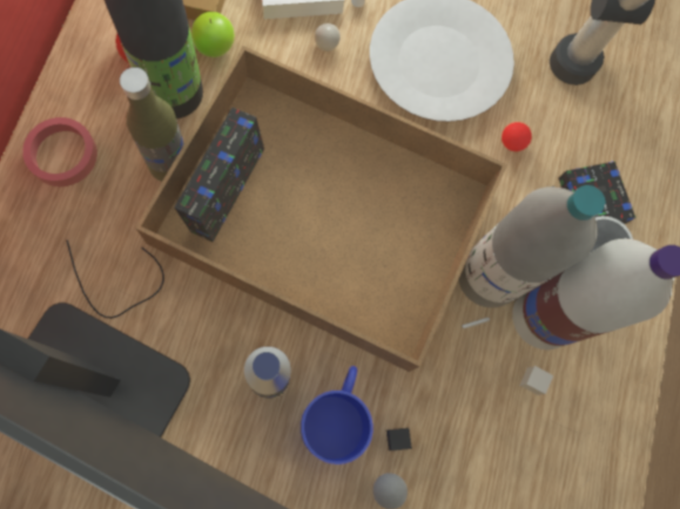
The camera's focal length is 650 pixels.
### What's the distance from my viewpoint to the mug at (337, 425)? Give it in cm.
85.1

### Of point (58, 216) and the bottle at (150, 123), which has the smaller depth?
bottle at (150, 123)

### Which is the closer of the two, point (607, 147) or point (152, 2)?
point (152, 2)

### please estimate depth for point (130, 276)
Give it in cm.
88.3

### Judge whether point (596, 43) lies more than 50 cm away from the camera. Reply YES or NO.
YES

